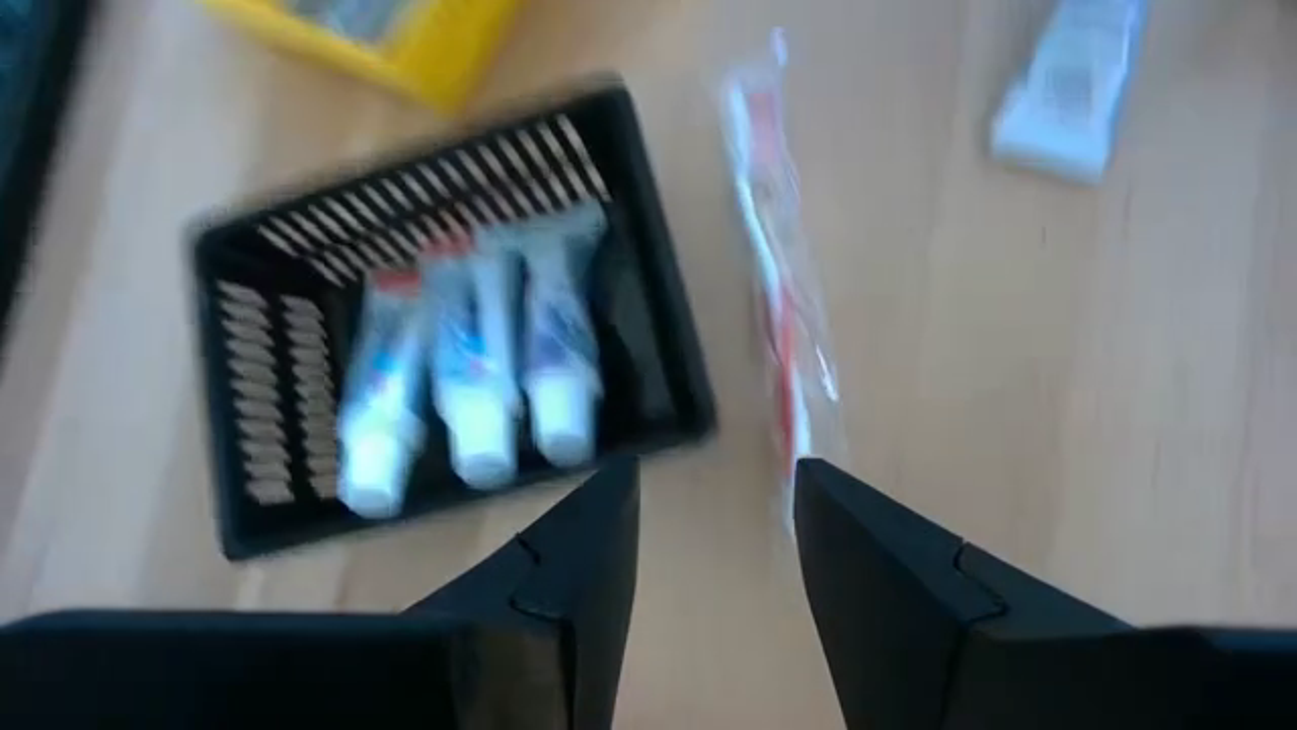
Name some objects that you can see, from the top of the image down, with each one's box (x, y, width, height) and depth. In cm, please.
yellow box: [203, 0, 320, 114], 23.2 cm
toothpaste tube: [991, 0, 156, 185], 21.5 cm
black plastic basket: [195, 87, 520, 473], 23.9 cm
toothpaste tube: [521, 203, 85, 265], 19.1 cm
toothpaste tube: [424, 251, 97, 238], 19.9 cm
toothpaste tube: [338, 272, 88, 247], 19.4 cm

